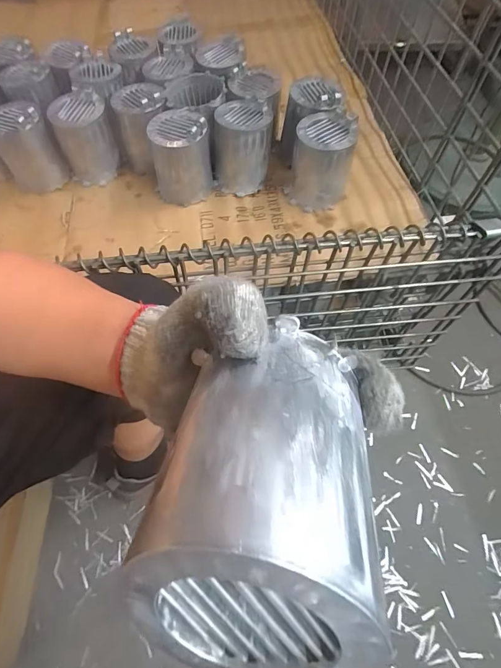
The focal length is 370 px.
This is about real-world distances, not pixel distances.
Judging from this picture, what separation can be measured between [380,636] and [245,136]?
1.768 feet

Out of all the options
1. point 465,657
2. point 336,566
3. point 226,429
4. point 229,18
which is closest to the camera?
point 336,566

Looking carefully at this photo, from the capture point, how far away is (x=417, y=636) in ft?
2.289

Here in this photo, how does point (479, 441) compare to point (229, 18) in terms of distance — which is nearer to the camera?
point (479, 441)

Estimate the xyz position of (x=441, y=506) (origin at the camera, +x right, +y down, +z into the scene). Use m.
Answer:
(0.360, 0.321, 0.774)

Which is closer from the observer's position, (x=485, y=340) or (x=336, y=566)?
(x=336, y=566)

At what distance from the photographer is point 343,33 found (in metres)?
0.778

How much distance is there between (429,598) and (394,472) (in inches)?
7.84

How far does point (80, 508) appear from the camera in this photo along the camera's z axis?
2.480 feet

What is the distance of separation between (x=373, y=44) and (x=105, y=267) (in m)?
0.663

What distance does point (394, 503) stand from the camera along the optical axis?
77.5 cm

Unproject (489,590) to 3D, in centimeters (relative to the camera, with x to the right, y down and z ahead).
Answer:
(40.7, 43.3, 72.1)

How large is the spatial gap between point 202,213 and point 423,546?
717 mm

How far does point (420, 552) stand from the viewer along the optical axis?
74.4 cm

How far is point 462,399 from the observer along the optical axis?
85.2 centimetres

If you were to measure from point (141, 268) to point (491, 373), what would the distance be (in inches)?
31.74

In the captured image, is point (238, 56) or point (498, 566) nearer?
point (238, 56)

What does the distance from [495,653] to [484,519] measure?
19.2 centimetres

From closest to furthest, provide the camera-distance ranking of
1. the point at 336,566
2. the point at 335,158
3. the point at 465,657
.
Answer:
the point at 336,566 → the point at 335,158 → the point at 465,657

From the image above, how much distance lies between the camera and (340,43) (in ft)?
2.506

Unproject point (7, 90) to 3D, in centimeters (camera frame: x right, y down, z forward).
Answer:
(-40.1, -40.3, 54.3)

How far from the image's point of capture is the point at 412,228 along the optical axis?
436mm

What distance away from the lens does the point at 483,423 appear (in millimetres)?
829
